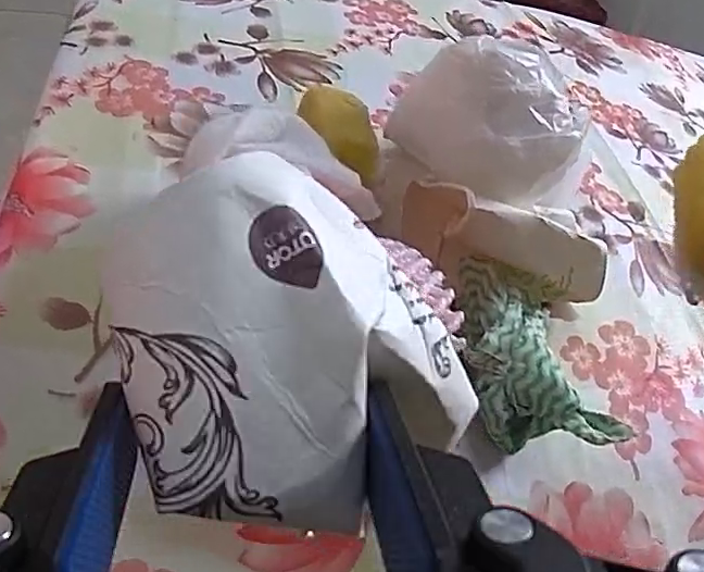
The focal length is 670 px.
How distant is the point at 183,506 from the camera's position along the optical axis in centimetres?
10.2

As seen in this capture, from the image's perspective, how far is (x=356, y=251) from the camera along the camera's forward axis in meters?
0.117

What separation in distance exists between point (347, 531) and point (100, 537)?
0.143ft

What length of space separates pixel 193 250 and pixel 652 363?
292 millimetres

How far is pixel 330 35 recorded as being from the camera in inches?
18.22

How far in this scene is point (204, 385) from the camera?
0.104m

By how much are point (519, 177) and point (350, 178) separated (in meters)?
0.075

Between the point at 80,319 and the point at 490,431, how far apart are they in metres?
0.174

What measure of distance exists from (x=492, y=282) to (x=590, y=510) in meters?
0.109

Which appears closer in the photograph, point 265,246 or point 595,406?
point 265,246

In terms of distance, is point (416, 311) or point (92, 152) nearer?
point (416, 311)

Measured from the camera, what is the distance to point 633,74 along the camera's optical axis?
0.570m

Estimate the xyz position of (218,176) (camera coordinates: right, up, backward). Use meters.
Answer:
(-0.022, 0.018, -0.111)

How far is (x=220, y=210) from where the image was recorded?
0.359ft

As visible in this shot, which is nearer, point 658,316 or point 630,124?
point 658,316

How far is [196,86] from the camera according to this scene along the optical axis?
38.4 cm

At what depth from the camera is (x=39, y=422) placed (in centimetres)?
22.7

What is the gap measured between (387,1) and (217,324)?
19.22 inches

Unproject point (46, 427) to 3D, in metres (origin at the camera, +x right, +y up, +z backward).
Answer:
(-0.111, -0.054, -0.226)

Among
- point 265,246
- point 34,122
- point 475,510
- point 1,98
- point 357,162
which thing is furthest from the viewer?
point 1,98

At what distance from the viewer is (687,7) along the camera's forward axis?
1323mm

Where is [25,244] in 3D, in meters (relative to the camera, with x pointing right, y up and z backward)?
(-0.146, 0.018, -0.275)

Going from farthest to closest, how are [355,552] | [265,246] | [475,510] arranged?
[355,552] → [265,246] → [475,510]
